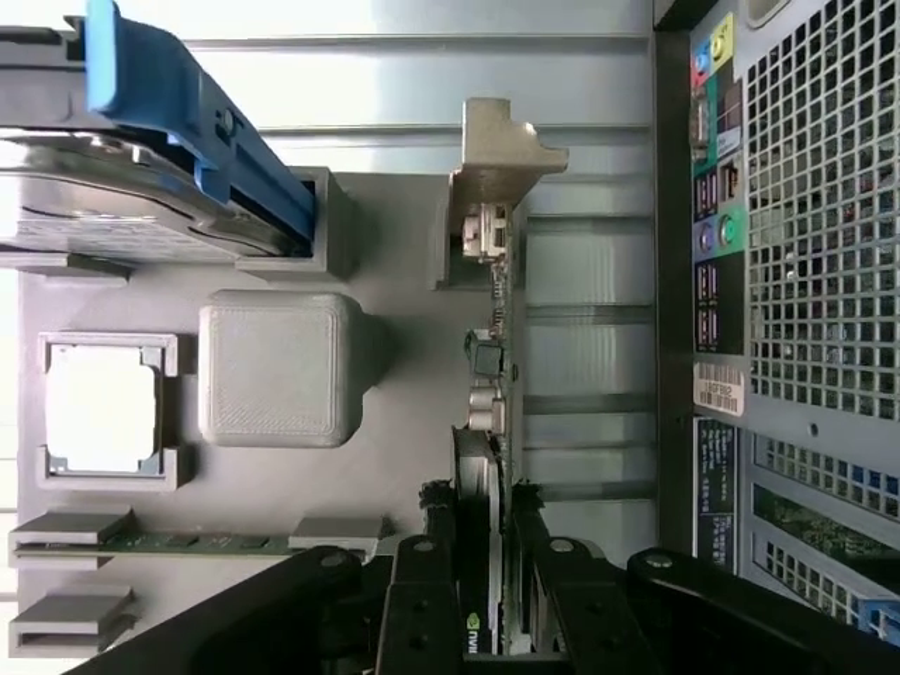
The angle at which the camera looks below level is 87°.
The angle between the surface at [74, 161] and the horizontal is 67°.
